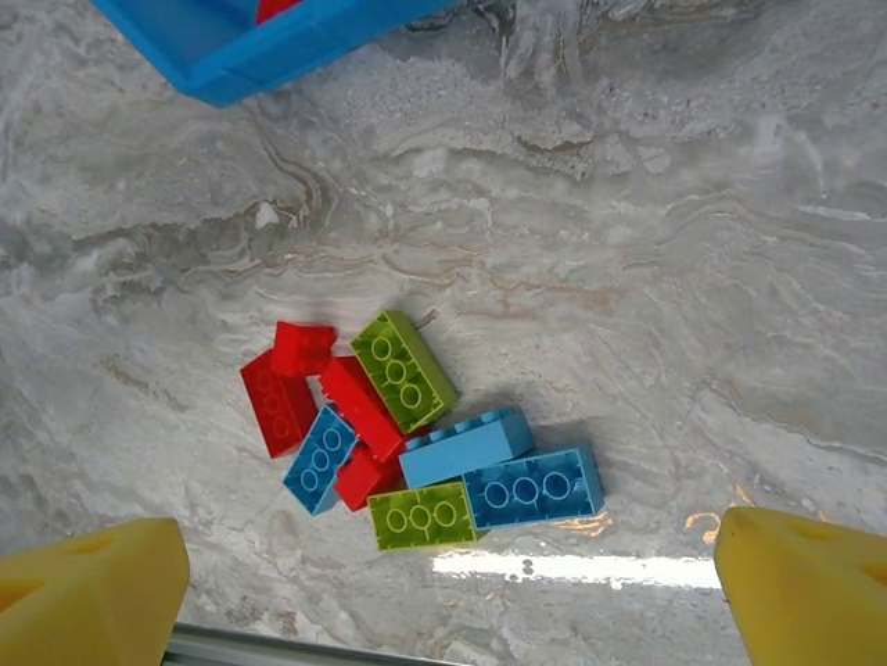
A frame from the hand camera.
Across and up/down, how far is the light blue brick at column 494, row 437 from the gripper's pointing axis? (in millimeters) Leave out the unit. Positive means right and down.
[23, 85]
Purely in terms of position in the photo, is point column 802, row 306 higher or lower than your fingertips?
higher
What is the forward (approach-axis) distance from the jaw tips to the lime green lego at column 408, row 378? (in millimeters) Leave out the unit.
192
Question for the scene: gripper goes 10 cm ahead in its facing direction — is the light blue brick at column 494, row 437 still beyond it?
yes
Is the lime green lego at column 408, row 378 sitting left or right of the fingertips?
left
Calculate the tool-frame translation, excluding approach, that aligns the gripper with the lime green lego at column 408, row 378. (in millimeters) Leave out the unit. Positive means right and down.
[-21, 79]
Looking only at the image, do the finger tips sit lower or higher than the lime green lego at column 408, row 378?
lower
